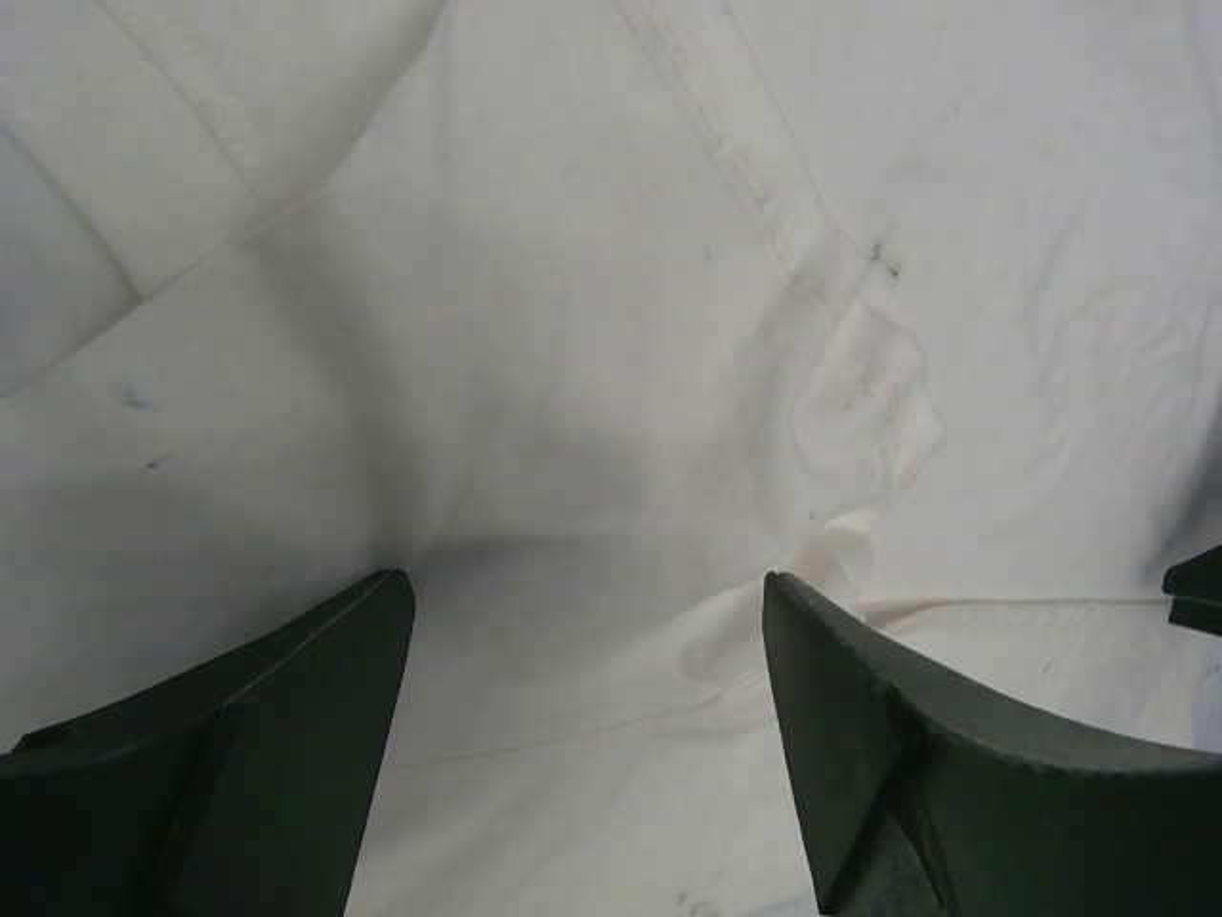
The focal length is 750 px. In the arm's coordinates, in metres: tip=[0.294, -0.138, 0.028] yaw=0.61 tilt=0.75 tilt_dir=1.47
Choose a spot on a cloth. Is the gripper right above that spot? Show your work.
Cloth: at (587, 314)
Spot straight below the gripper: (534, 550)
Error right in the picture ≈ 0.014 m
Error up in the picture ≈ 0.051 m
Picture right, in the arm's axes = (cos(yaw), sin(yaw)) = (cos(0.61), sin(0.61)) = (0.820, 0.573)
Picture up, in the arm's axes = (-sin(yaw), cos(yaw)) = (-0.573, 0.820)
Move = error right × picture right + error up × picture up = 0.014 × (0.820, 0.573) + 0.051 × (-0.573, 0.820) = (-0.018, 0.050) m
Target = tip + move = (0.294, -0.138) + (-0.018, 0.050) = (0.276, -0.088) m
Distance to move = √((-0.018)² + 0.050²) = 0.053 m
Lined up (within 0.02 m)? 0.053 ≥ 0.02, so no
